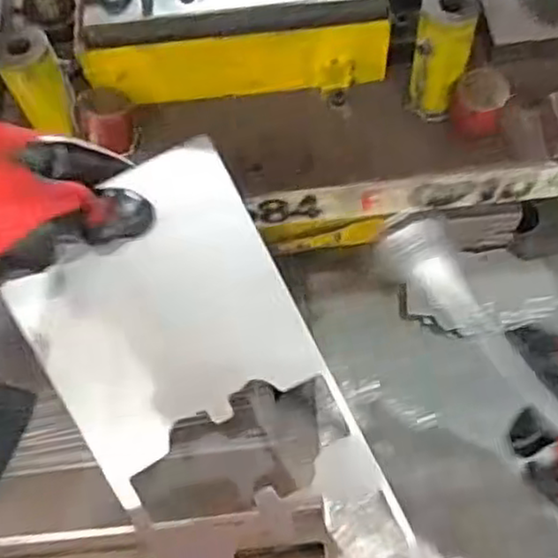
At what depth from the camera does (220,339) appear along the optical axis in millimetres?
352

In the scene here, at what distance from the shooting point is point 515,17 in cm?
57.6

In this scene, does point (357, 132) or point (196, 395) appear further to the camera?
point (357, 132)

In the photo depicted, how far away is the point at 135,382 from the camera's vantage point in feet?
1.132

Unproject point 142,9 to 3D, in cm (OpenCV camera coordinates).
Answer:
(-9.9, -19.7, 51.3)

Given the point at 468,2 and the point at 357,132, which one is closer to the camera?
the point at 468,2

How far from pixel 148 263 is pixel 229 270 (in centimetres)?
3.9

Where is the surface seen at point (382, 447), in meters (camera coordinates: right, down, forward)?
(0.087, 0.140, 0.582)

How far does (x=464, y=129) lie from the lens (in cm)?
51.3

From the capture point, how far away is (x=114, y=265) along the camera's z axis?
13.36 inches

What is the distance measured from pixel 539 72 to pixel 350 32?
6.65 inches

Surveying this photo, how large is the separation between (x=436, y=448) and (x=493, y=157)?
23.7 centimetres

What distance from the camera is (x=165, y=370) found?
348mm

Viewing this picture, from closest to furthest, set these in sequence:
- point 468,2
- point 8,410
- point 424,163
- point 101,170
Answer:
point 8,410
point 101,170
point 468,2
point 424,163

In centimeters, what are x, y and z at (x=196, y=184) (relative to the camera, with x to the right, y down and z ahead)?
(-4.0, -4.6, 34.3)

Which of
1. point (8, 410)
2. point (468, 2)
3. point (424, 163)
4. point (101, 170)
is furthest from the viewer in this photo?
point (424, 163)

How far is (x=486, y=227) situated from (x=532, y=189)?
51 millimetres

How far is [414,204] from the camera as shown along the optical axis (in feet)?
1.834

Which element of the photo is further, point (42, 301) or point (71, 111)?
point (71, 111)

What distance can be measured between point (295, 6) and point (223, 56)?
6.6cm

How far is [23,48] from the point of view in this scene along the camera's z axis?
1.600ft

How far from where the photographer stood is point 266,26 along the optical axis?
519 millimetres
